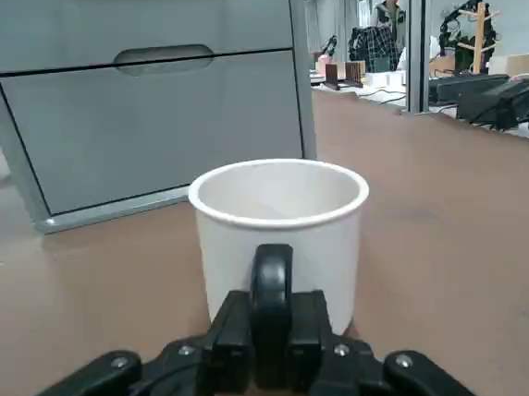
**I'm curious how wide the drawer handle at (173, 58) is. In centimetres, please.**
roughly 3 centimetres

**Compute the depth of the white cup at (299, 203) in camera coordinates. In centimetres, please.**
roughly 24 centimetres

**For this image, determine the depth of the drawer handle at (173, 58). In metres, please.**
roughly 0.40 metres

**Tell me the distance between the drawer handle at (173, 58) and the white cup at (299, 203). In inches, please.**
roughly 11 inches

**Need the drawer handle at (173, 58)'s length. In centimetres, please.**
roughly 10 centimetres

